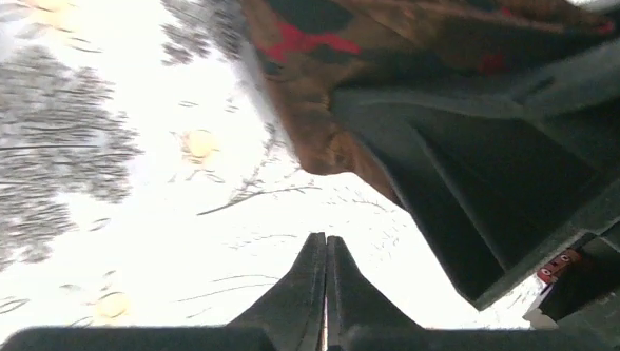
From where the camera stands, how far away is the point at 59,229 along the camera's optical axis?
5.49 inches

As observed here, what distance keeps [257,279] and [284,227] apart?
23 millimetres

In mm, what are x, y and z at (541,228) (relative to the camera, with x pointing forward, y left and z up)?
(109, -58, -13)

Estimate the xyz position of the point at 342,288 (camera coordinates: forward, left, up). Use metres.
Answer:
(0.097, -0.007, -0.024)

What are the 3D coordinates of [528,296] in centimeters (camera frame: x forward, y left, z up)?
(30.1, -15.1, -8.4)

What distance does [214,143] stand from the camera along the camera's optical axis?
16.0 cm

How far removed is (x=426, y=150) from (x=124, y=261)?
0.339 feet

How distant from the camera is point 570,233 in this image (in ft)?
0.275

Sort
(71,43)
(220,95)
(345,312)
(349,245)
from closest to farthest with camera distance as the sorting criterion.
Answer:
1. (345,312)
2. (71,43)
3. (220,95)
4. (349,245)

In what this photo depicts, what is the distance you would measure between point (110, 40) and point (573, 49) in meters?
0.127

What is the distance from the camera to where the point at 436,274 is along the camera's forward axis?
242mm

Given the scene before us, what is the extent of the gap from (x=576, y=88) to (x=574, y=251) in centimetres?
5.6

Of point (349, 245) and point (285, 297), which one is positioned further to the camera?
point (349, 245)

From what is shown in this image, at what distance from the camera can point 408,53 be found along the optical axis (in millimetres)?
123

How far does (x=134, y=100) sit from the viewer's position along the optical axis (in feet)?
0.472

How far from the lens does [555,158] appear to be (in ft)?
0.313

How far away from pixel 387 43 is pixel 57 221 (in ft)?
0.360

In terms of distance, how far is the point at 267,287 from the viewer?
184mm

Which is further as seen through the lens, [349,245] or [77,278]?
[349,245]

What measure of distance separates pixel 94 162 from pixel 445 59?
0.352 ft

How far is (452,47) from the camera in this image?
0.118 m

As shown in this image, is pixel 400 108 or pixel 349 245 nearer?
pixel 400 108

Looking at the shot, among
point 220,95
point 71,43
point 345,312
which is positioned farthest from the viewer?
point 220,95
